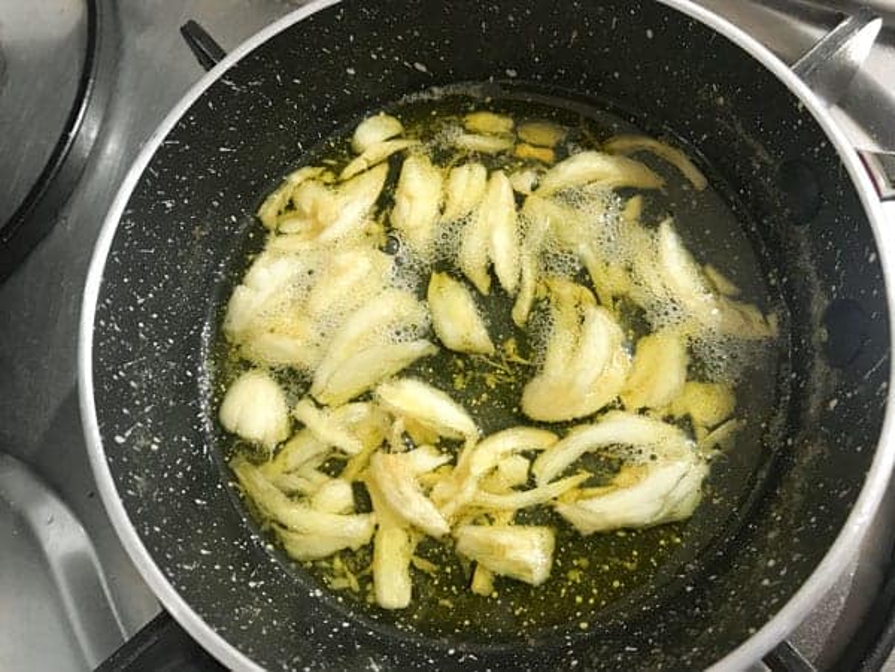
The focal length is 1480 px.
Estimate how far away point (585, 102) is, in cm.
34.8
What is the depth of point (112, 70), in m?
0.352
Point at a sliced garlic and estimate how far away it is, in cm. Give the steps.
Location: (616, 436)
Endpoints: (534, 460), (680, 430)
Span in pixels = sqrt((680 - 534)^2 + (460 - 430)^2) = 149 px
Real span ≈ 3.2 cm
Distance = focal length * real span / span in pixels = 1480 * 3.2 / 149 = 31.8 cm
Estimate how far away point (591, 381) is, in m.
0.319
